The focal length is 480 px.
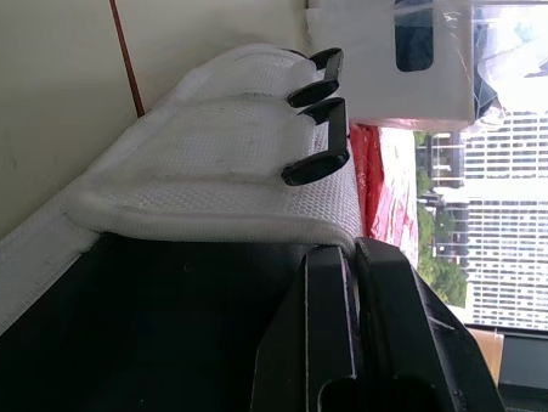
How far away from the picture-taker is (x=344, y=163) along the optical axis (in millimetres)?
97

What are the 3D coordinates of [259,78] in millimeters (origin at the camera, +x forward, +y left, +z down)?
(153, 5, -41)

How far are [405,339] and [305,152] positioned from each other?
5.4 cm

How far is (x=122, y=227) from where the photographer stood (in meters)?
0.097

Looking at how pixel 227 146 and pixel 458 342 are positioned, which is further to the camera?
pixel 227 146

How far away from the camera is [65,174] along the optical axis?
0.124m

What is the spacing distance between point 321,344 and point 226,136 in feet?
0.225

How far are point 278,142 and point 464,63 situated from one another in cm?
19.5

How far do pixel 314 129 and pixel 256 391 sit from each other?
72mm

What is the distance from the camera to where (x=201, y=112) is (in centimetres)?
13.8

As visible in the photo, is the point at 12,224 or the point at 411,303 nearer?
the point at 411,303

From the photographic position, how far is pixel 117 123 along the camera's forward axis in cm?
14.3

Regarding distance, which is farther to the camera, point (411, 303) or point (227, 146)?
point (227, 146)

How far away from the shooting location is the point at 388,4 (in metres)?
0.277

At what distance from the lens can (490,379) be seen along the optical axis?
0.204 ft

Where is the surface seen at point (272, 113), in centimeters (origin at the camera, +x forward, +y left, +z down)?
(13.1, 0.0, -2.5)

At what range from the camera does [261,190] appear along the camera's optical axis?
9.7cm

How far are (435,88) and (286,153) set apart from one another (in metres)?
0.198

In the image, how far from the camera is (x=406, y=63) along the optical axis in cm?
28.0

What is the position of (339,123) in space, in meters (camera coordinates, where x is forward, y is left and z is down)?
(0.113, -0.016, -0.020)
